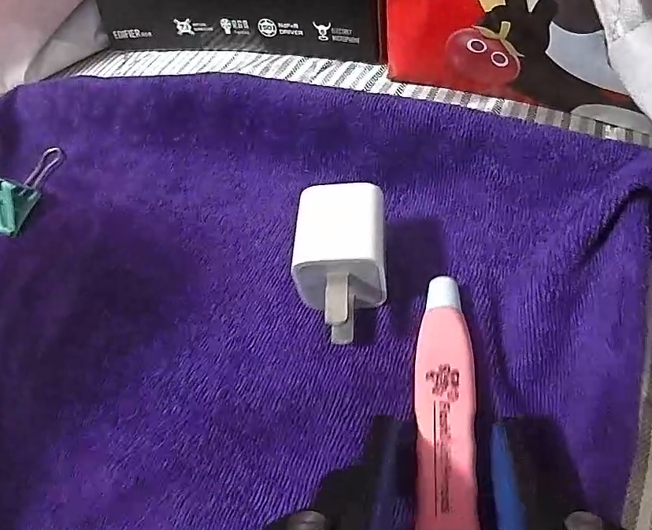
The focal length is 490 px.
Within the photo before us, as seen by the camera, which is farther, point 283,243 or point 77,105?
point 77,105

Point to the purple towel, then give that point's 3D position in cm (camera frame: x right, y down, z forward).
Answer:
(160, 402), at (-5.5, 4.2, 14.4)

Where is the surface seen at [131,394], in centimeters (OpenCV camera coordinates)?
(-6.7, 4.0, 14.8)

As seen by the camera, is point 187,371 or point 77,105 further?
point 77,105

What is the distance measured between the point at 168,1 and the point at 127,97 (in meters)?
0.094

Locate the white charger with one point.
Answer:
[338,245]

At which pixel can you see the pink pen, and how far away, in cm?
(445, 442), 11.1 cm

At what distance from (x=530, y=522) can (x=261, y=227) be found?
13.3 cm

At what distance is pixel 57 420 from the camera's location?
0.148 meters

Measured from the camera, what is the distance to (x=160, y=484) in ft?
0.424

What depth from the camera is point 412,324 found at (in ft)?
0.466

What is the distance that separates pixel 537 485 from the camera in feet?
0.254

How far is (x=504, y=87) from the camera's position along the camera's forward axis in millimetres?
192

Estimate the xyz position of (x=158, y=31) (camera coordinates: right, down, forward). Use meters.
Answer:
(-0.116, -0.149, 0.277)

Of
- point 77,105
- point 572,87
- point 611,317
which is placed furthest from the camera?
point 77,105

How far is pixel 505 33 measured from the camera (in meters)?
0.169

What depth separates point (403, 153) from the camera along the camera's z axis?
15.8cm

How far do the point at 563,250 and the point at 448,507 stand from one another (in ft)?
0.256

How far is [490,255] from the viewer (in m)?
0.146

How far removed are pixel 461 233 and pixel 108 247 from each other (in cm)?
13.9
